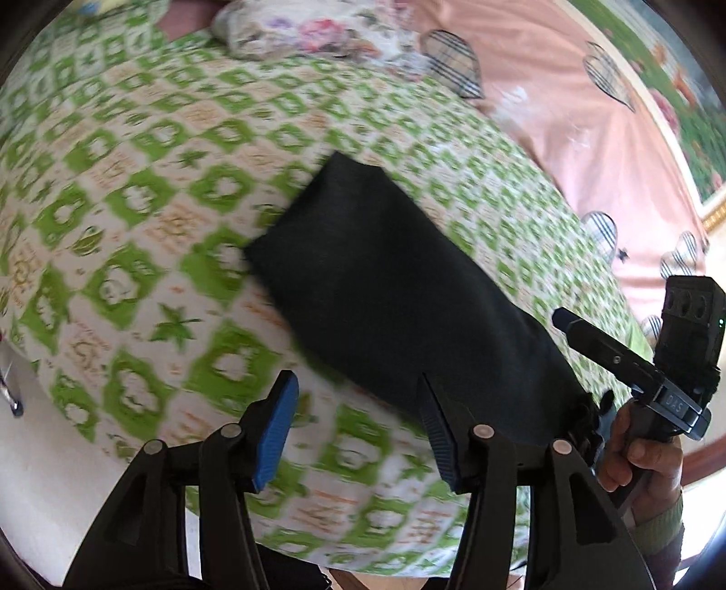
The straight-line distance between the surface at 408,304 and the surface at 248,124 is 20.8 cm.
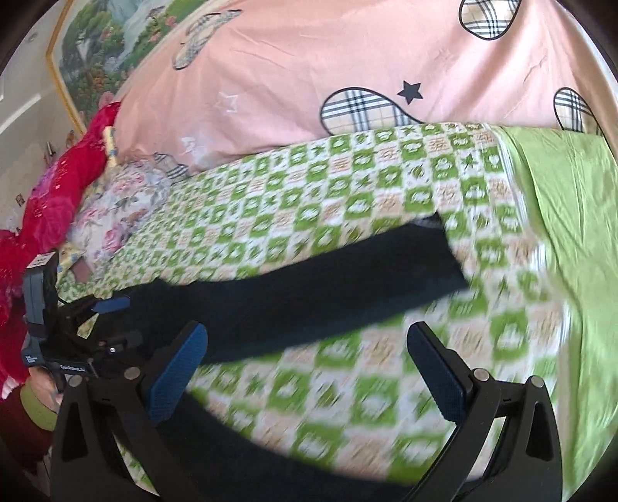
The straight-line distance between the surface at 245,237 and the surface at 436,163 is 31.9 cm.
